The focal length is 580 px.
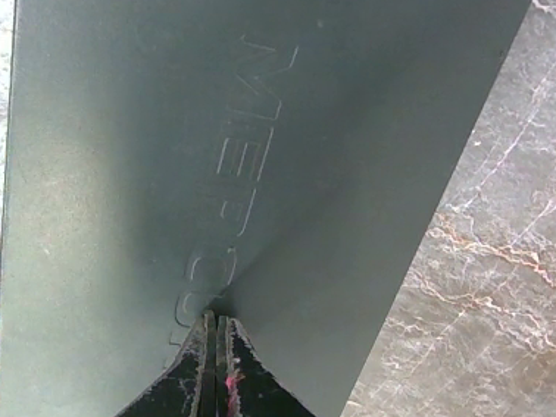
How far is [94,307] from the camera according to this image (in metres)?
0.141

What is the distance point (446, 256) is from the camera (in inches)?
7.02

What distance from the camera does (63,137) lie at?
122 millimetres

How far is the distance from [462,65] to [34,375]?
130 millimetres

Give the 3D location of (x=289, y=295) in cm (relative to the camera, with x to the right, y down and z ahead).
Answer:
(0.3, 2.2, 14.7)

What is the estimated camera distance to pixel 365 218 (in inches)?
5.51

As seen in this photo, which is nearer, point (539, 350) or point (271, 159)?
point (271, 159)

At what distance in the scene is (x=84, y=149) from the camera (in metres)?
0.123

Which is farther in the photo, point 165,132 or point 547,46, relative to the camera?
point 547,46

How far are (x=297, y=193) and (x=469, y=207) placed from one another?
6.3 centimetres

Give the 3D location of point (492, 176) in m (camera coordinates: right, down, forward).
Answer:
(0.060, -0.009, 0.168)

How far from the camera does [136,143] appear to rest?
0.124 m

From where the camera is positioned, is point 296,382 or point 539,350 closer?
point 296,382

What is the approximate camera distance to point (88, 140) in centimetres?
12.3

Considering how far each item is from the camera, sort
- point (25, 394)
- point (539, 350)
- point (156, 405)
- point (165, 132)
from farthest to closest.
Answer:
1. point (539, 350)
2. point (25, 394)
3. point (165, 132)
4. point (156, 405)

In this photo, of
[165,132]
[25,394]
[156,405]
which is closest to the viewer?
[156,405]

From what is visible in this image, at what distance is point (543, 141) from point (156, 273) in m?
0.111

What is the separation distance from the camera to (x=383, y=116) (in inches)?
5.11

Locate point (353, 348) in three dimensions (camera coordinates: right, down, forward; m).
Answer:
(0.020, 0.038, 0.156)

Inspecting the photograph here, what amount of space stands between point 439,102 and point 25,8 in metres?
0.088

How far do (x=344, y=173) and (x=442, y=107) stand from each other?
2.5 centimetres

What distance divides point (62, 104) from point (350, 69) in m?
0.061

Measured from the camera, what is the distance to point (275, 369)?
0.512 feet
